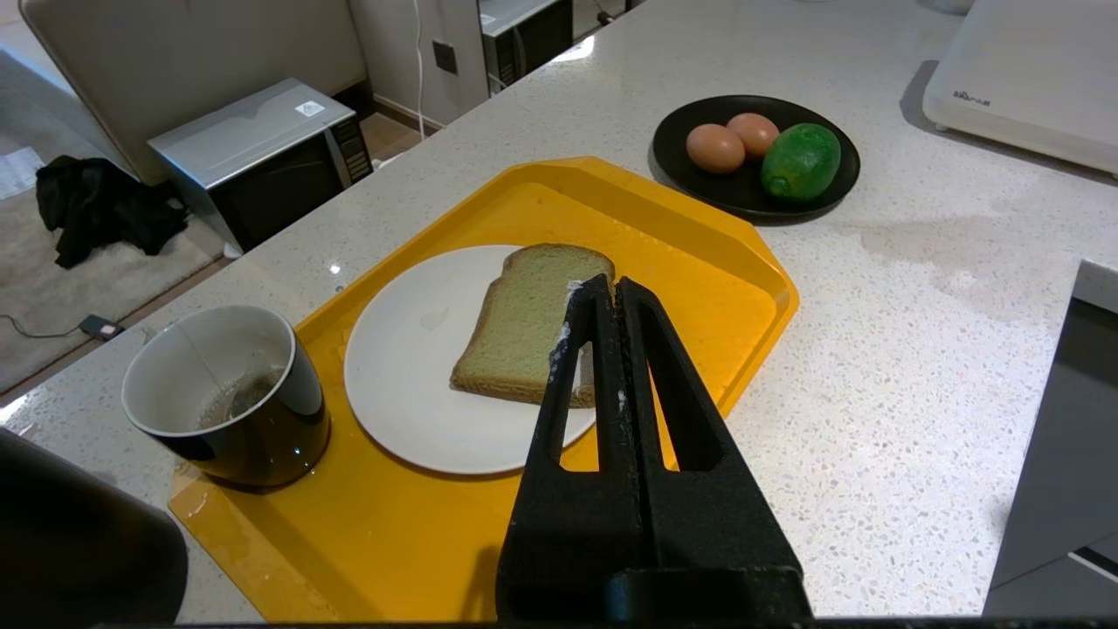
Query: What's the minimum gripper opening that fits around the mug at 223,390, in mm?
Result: 119 millimetres
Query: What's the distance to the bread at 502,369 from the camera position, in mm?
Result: 396 millimetres
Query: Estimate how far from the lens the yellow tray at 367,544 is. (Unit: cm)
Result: 34.5 centimetres
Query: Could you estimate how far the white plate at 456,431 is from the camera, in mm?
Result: 383 millimetres
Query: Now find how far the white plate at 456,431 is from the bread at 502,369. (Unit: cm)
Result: 5.2 centimetres
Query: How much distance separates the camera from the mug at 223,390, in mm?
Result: 366 millimetres
